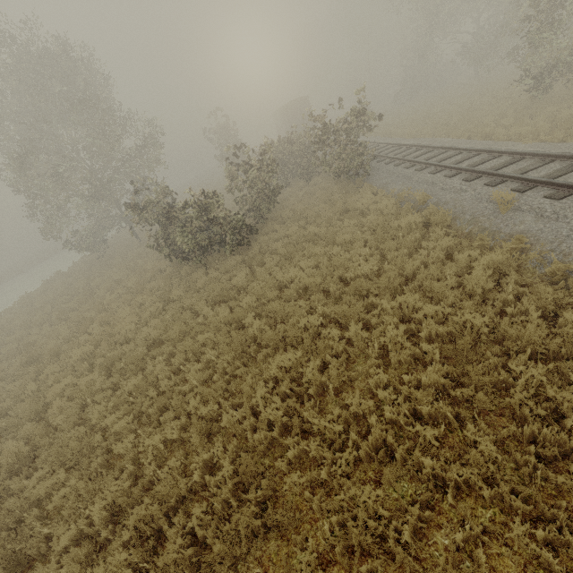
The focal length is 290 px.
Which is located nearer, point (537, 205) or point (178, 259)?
point (537, 205)

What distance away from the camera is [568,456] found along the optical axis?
12.3 feet

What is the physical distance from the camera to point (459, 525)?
362 centimetres

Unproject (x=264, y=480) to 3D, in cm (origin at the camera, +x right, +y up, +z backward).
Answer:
(-35, -307, -454)

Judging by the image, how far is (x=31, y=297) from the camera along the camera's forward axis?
23.3 m

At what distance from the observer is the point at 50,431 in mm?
8328

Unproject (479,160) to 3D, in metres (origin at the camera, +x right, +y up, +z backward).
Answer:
(7.37, 4.81, -10.95)

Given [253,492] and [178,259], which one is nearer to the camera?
[253,492]

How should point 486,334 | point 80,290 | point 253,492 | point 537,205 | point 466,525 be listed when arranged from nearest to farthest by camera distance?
point 466,525 < point 253,492 < point 486,334 < point 537,205 < point 80,290

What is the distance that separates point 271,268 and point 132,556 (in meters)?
8.71

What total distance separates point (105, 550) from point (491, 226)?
10966mm

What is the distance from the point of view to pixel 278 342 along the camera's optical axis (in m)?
7.52

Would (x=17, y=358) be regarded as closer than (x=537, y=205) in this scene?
No

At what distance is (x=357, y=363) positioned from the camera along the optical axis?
20.5 feet

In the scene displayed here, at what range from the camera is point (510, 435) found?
13.7 feet

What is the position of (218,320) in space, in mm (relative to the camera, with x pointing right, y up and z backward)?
(-2131, -1058, -9031)

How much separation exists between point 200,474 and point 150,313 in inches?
302

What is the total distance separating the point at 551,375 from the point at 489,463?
1.94 meters

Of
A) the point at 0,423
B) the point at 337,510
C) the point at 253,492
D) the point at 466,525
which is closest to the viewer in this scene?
the point at 466,525

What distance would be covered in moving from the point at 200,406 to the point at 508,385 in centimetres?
579
